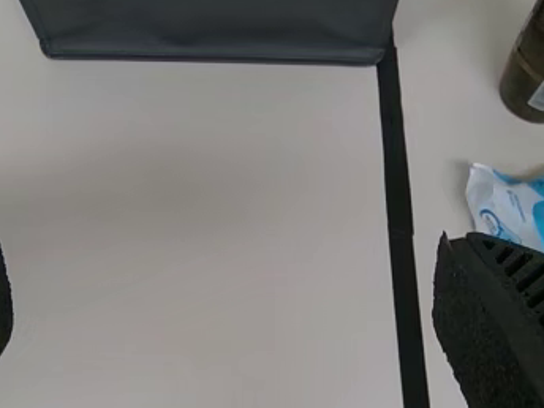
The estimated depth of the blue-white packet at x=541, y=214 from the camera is 0.433 meters.
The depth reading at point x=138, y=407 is 0.417 meters.
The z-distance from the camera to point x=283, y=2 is 0.487 meters.
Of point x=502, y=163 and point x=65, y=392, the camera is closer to point x=65, y=392.
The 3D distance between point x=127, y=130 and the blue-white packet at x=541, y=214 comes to 0.325 meters.
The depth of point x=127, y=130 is 0.514 meters.
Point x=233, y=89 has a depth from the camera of 0.536 meters.
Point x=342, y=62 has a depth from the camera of 0.546 meters.
